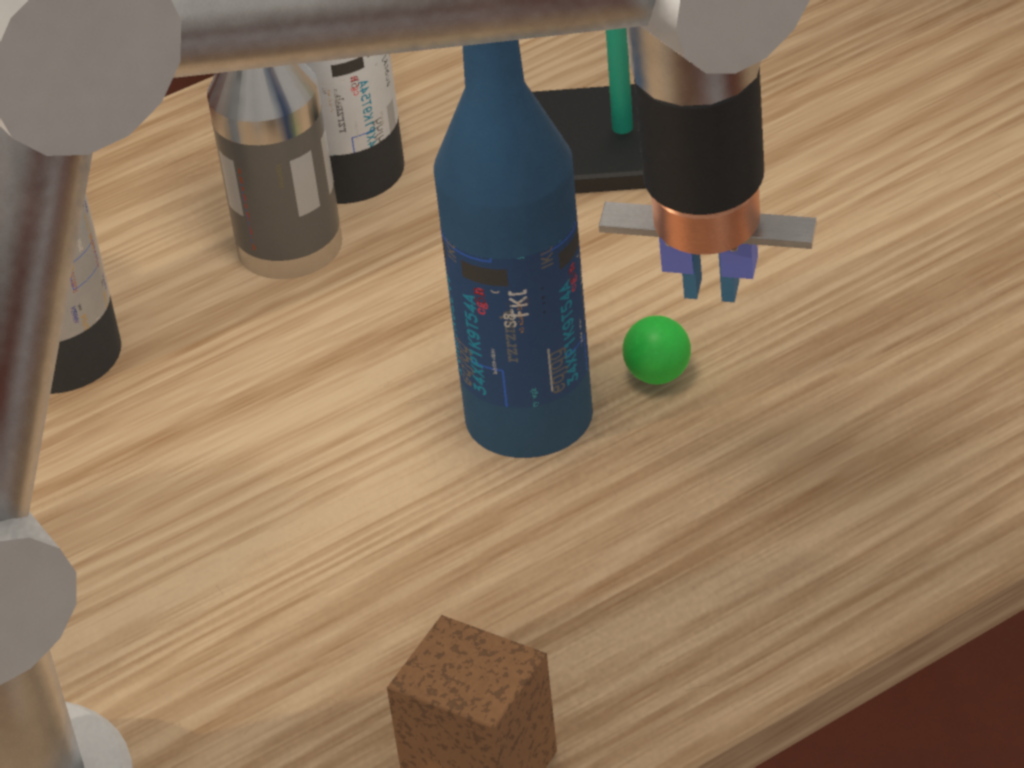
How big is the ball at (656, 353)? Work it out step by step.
Actual span ≈ 4.0 cm
Edge pixels: (656, 315), (656, 383)
Apparent span = 383 - 315 = 68 px
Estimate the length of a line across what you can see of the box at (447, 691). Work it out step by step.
Actual span ≈ 8.4 cm
Edge pixels: (387, 691), (550, 691)
Apparent span = 550 - 387 = 163 px
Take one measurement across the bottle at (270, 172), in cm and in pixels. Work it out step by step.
Actual span ≈ 6.7 cm
Edge pixels: (223, 181), (330, 163)
Apparent span = √((330 - 223)² + (181 - 163)²) = 109 px
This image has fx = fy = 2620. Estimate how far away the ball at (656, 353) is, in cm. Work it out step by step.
Distance from the camera = focal length × actual span / apparent span = 2620 × 4.0 / 68 = 154.1 cm
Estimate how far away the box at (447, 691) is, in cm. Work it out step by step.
Distance from the camera = focal length × actual span / apparent span = 2620 × 8.4 / 163 = 135.0 cm
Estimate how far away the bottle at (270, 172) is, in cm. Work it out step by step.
Distance from the camera = focal length × actual span / apparent span = 2620 × 6.7 / 109 = 161.0 cm
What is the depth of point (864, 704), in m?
2.58
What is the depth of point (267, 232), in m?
1.63
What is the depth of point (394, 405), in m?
1.56
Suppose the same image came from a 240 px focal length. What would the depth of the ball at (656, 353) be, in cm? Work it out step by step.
Distance from the camera = focal length × actual span / apparent span = 240 × 4.0 / 68 = 14.1 cm
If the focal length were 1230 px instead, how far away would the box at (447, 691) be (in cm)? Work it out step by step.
Distance from the camera = focal length × actual span / apparent span = 1230 × 8.4 / 163 = 63.4 cm
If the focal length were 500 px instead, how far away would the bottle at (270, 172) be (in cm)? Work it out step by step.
Distance from the camera = focal length × actual span / apparent span = 500 × 6.7 / 109 = 30.7 cm
